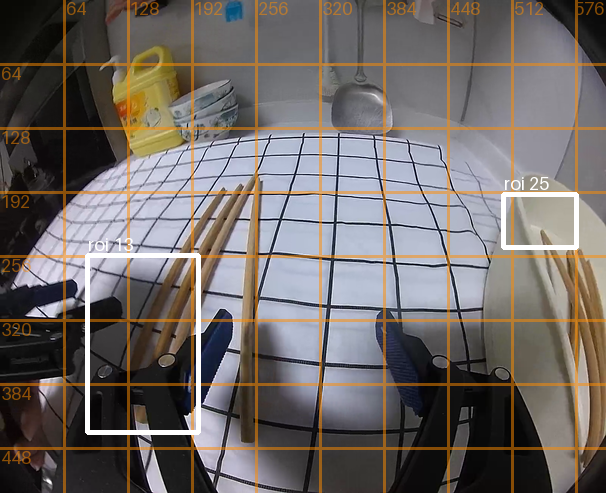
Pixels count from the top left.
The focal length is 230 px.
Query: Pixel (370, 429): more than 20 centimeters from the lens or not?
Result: no
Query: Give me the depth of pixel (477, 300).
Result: approx. 13.4 centimeters
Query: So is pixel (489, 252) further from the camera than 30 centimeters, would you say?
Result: no
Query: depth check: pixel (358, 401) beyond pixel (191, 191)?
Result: no
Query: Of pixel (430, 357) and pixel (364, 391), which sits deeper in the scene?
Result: pixel (364, 391)
